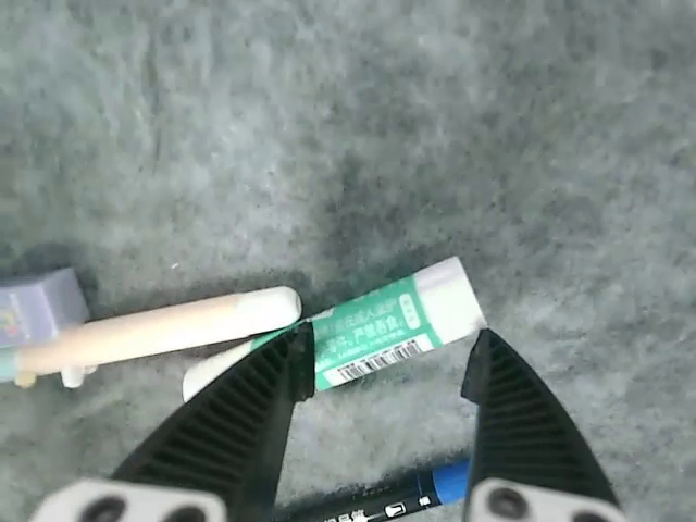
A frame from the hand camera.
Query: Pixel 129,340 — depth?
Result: It's roughly 13.6 centimeters from the lens.
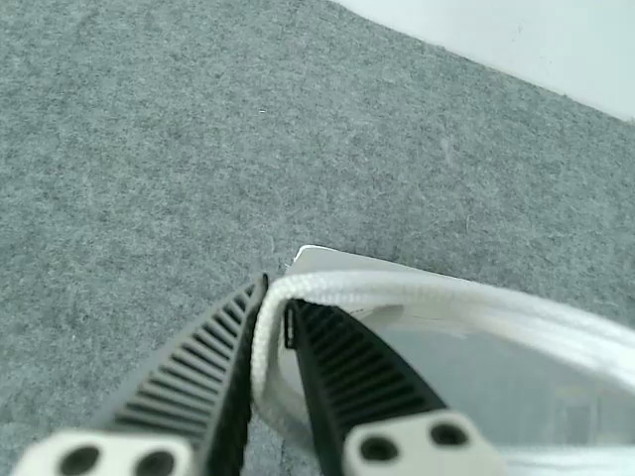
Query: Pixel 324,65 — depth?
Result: It's roughly 39.1 centimeters from the lens.
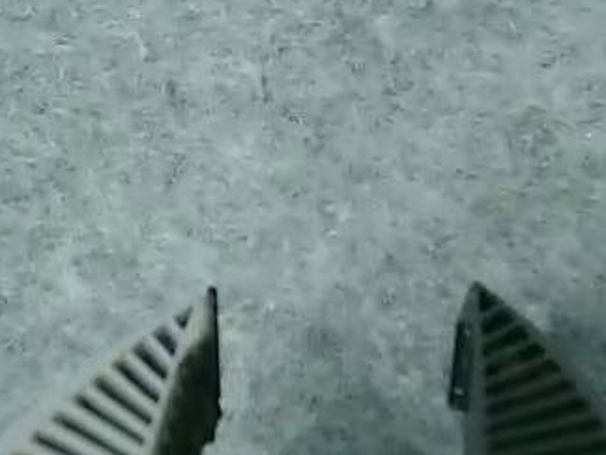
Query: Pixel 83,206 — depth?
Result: It's roughly 20.3 centimeters from the lens.
